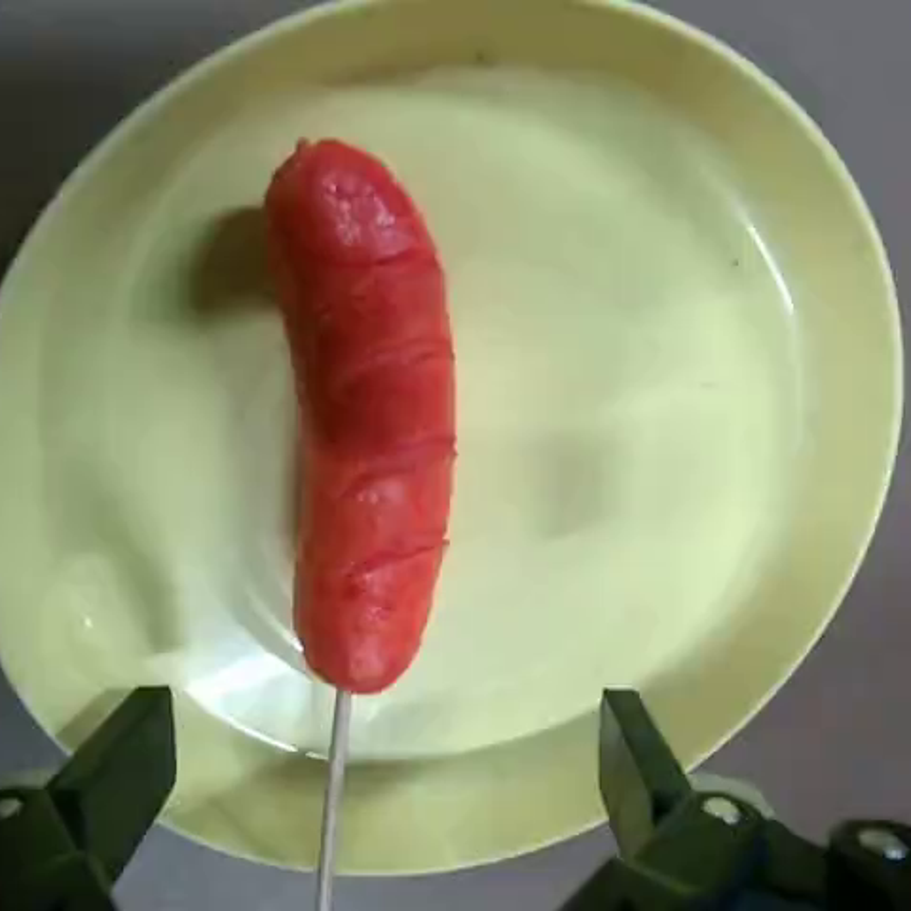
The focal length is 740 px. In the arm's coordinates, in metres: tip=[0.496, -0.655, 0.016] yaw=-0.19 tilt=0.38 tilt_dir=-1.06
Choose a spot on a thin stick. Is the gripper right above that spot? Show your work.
Thin stick: at (336, 798)
Spot straight below the gripper: (377, 655)
Offset right in the image ≈ -0.014 m
Offset up in the image ≈ -0.019 m
Image right, in the arm's axes = (cos(yaw), sin(yaw)) = (cos(-0.19), sin(-0.19)) = (0.982, -0.189)
Image up, in the arm's axes = (-sin(yaw), cos(yaw)) = (0.189, 0.982)
Move = offset right × image right + offset up × image up = -0.014 × (0.982, -0.189) + (-0.019) × (0.189, 0.982) = (-0.017, -0.016) m
Goal = tip + move = (0.496, -0.655) + (-0.017, -0.016) = (0.479, -0.671) m
Distance to move = √((-0.017)² + (-0.016)²) = 0.023 m
Lined up (within 0.02 m)? 0.023 ≥ 0.02, so no
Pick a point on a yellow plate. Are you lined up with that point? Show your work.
Yellow plate: at (617, 418)
Spot straight below the gripper: (377, 655)
Offset right in the image ≈ 0.055 m
Offset up in the image ≈ 0.054 m
Image right, in the arm's axes = (cos(yaw), sin(yaw)) = (cos(-0.19), sin(-0.19)) = (0.982, -0.189)
Image up, in the arm's axes = (-sin(yaw), cos(yaw)) = (0.189, 0.982)
Move = offset right × image right + offset up × image up = 0.055 × (0.982, -0.189) + 0.054 × (0.189, 0.982) = (0.064, 0.043) m
Goal = tip + move = (0.496, -0.655) + (0.064, 0.043) = (0.560, -0.612) m
Distance to move = √(0.064² + 0.043²) = 0.077 m
Lined up (within 0.02 m)? 0.077 ≥ 0.02, so no
